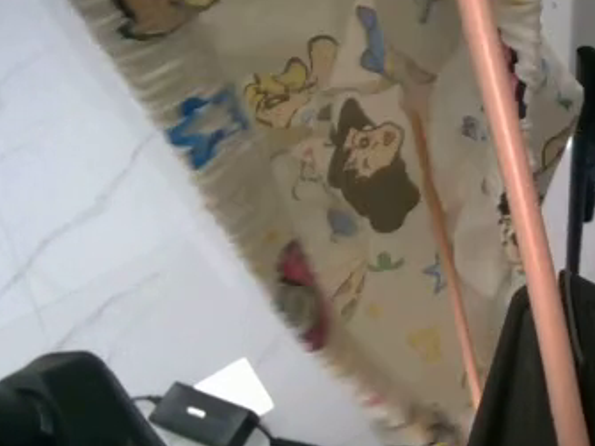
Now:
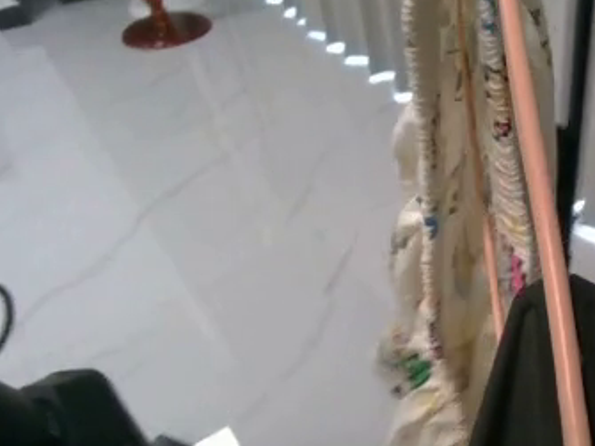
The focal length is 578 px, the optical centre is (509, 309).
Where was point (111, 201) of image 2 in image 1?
[104, 136]
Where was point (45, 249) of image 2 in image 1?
[41, 189]
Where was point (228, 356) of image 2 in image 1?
[238, 299]
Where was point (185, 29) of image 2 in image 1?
out of view
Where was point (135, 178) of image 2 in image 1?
[127, 110]
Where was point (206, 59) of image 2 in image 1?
out of view
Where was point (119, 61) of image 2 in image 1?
out of view
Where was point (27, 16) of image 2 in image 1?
out of view
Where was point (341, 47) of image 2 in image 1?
out of view
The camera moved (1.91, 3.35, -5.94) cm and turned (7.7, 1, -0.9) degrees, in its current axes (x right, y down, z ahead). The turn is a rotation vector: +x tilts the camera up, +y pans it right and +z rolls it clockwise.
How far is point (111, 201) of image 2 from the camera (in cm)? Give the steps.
In image 1: (104, 136)
Lens distortion: too large to triangulate
Depth by eye ≈ 179.8 cm
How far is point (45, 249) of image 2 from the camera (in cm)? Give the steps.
In image 1: (41, 189)
Lens distortion: too large to triangulate
Depth by eye ≈ 168.4 cm
